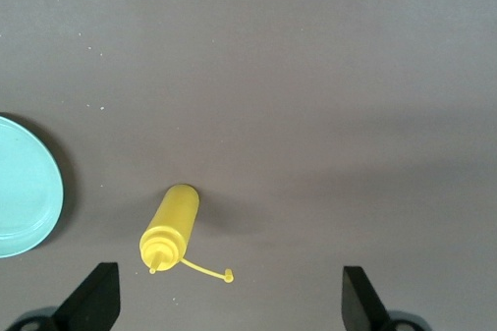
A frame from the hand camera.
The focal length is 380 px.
How far laterally do the gripper fingers have to travel to be aligned with the yellow squeeze bottle seen at x=164, y=240 in centimetres? Positive means right. -8.3
Along the gripper's pointing direction, how far is the fingertip plane from the yellow squeeze bottle seen at x=164, y=240 in centimetres? 21.1
